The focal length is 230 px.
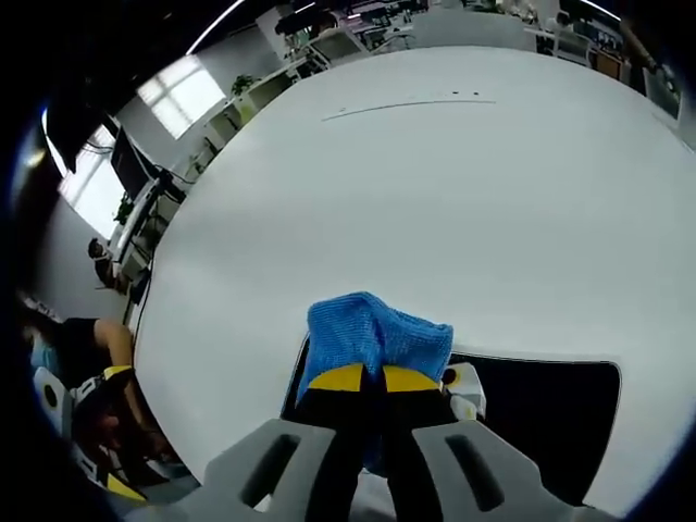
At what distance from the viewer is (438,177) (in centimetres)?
19.1

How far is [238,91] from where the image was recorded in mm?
2836

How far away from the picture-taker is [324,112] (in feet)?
1.232

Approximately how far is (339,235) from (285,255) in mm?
57

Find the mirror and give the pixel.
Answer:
(544, 418)

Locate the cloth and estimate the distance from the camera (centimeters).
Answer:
(374, 332), 10.8 centimeters

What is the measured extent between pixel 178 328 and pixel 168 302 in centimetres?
8.4

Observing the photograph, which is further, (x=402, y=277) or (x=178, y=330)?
(x=178, y=330)

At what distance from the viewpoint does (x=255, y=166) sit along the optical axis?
0.355 m

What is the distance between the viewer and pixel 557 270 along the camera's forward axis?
11.6cm

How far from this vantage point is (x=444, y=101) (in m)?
0.265

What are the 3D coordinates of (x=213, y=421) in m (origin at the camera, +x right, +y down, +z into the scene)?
(-0.142, 0.152, 0.148)

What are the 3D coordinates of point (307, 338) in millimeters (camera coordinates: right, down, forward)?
(-39, 54, 158)

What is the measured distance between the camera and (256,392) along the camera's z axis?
0.151 m

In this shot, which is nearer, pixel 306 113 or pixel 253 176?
pixel 253 176

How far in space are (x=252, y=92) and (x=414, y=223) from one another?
3.998m

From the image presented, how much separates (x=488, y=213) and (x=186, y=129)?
5180 mm

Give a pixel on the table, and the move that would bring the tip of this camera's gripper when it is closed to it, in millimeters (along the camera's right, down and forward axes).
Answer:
(435,184), offset (56, -127, 61)

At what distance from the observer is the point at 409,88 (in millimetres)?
322

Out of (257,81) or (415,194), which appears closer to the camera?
(415,194)
